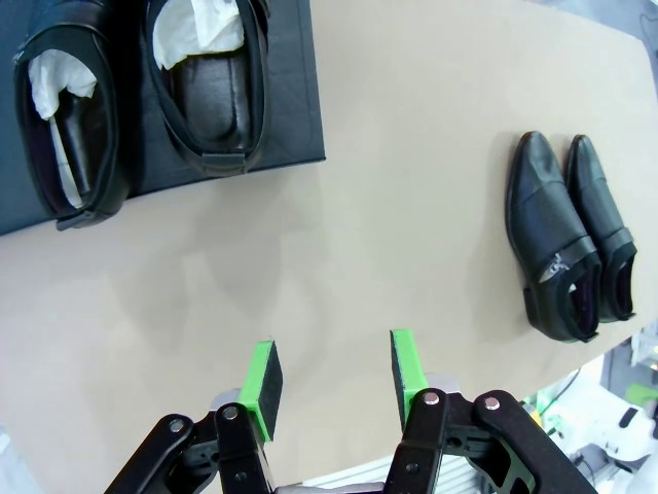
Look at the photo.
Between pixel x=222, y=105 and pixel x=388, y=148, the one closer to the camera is pixel x=222, y=105.
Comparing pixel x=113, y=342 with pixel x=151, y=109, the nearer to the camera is pixel x=151, y=109.
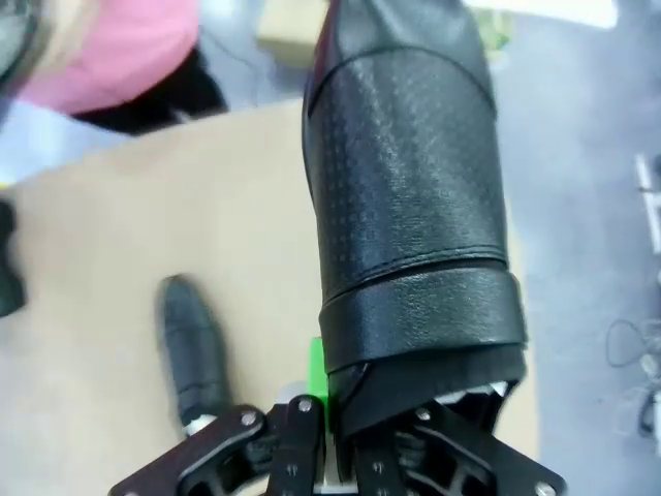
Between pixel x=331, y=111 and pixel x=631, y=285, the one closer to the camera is pixel x=331, y=111.
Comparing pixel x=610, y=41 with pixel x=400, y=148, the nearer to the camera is pixel x=400, y=148.
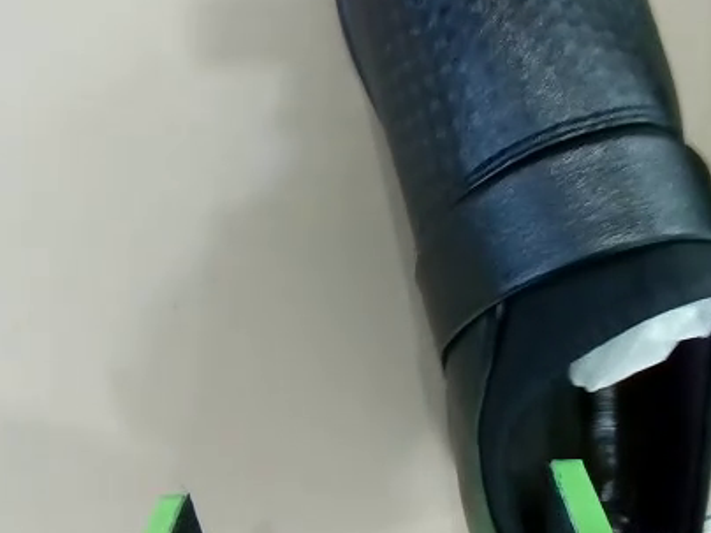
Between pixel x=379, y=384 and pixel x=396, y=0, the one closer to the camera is pixel x=396, y=0.
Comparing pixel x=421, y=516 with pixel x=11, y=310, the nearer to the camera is pixel x=11, y=310.
